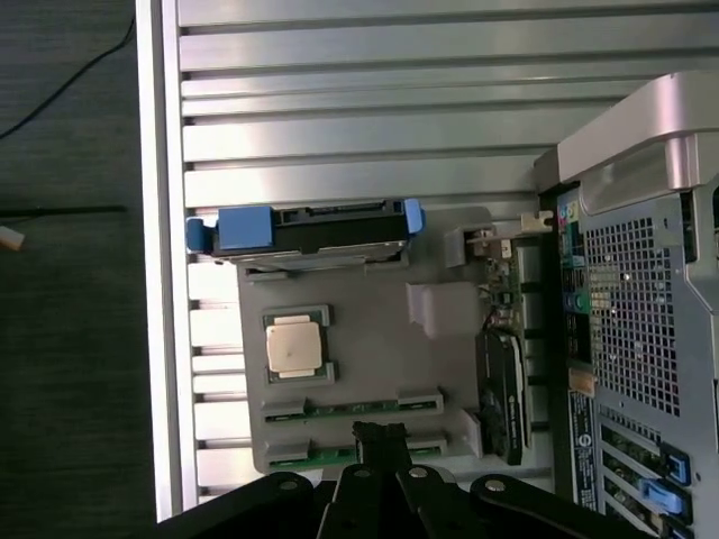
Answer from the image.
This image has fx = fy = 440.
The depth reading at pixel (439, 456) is 350 mm.
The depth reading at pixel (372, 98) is 386 mm.
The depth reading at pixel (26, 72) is 1280 mm.
